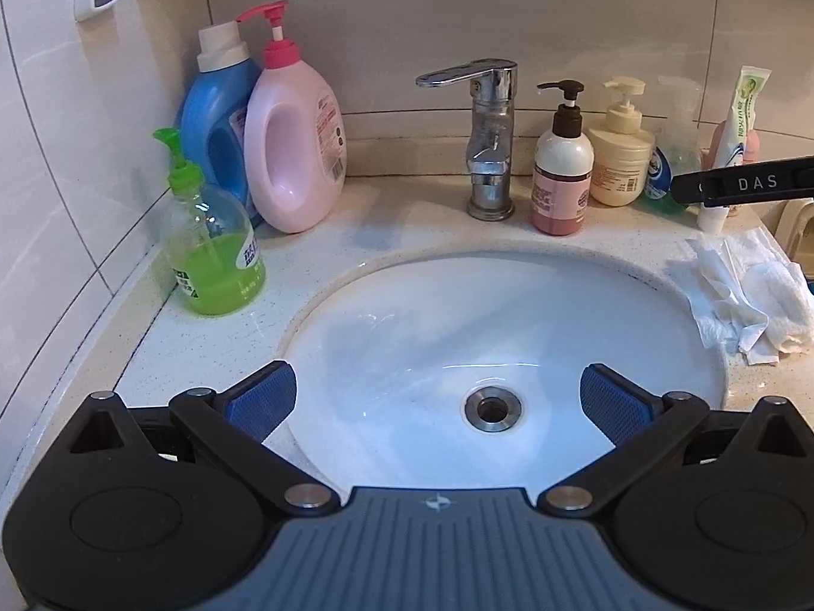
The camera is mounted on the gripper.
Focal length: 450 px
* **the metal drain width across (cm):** 6.4
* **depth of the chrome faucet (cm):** 37.8
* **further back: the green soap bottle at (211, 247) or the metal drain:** metal drain
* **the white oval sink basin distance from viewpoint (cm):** 46.0
